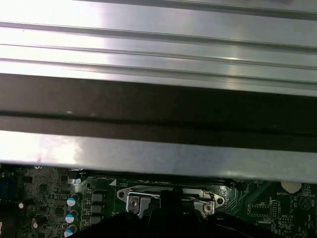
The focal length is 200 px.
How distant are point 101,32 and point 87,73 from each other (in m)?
0.047

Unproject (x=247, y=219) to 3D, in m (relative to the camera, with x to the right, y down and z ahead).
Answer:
(0.087, 0.095, 0.189)

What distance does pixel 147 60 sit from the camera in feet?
0.696

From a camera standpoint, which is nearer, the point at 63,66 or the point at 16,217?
the point at 16,217

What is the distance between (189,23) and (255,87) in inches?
3.94

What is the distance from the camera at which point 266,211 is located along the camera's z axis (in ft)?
0.624

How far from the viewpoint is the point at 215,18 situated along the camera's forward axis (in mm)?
213

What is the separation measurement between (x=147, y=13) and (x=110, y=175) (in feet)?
0.567

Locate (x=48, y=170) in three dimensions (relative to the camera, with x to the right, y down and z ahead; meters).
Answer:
(-0.105, 0.047, 0.187)

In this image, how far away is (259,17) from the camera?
21.4 centimetres

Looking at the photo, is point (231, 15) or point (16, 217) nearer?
point (16, 217)

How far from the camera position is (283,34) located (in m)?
0.213

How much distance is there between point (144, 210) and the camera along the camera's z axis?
179 millimetres

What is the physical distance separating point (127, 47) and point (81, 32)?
0.052 meters

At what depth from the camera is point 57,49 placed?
0.690ft

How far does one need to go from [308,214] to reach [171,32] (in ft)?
0.760

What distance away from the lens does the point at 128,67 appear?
0.213m

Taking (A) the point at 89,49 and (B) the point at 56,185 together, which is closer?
(B) the point at 56,185

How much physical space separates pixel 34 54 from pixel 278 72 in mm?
264

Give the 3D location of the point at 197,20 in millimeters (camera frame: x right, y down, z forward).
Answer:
(43, -111, 212)

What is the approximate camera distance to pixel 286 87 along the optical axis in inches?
8.49
